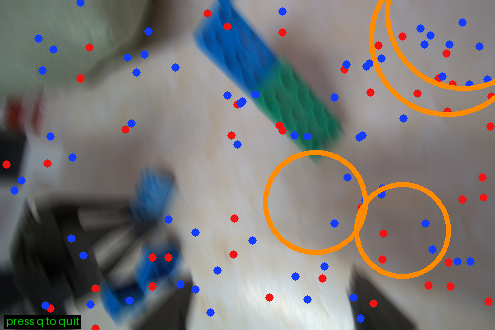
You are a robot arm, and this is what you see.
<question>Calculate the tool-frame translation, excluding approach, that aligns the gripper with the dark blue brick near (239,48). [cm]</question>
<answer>Left: 2.2 centimetres, up: 9.4 centimetres.</answer>
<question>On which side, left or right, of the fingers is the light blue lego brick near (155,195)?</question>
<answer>Left.</answer>
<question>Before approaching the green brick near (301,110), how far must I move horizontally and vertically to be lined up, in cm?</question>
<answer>Right: 2.2 centimetres, up: 5.7 centimetres.</answer>
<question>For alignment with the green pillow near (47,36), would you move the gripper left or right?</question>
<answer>Left.</answer>
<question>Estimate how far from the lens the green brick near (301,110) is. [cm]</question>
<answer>14.9 centimetres.</answer>
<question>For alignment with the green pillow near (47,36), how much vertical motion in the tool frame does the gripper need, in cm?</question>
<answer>Up: 10.9 centimetres.</answer>
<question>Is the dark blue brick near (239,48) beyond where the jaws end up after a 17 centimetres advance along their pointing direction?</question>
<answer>No.</answer>
